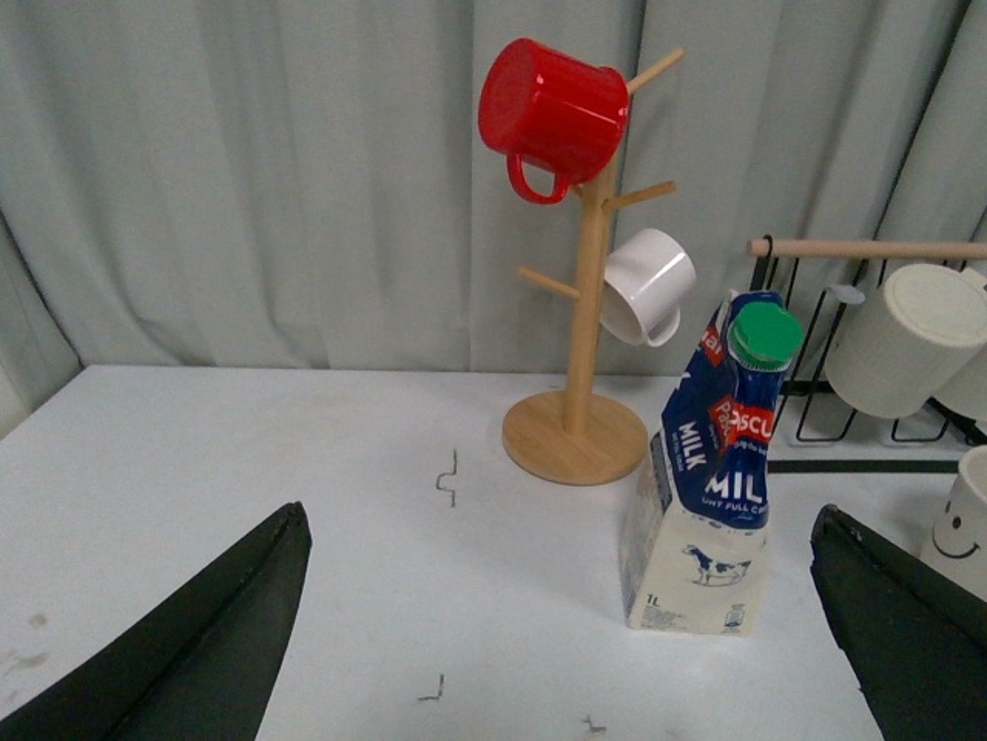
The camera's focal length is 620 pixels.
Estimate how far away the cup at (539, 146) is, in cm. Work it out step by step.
Physical size ≈ 8.3 cm
Edges: (522, 196), (572, 57)
Size in the image = sqrt((572 - 522)^2 + (196 - 57)^2) = 148 px
Depth = focal length * physical size / size in the image = 620 * 8.3 / 148 = 34.8 cm
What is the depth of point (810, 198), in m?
0.523
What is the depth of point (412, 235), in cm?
53.2
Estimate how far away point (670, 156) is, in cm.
48.7
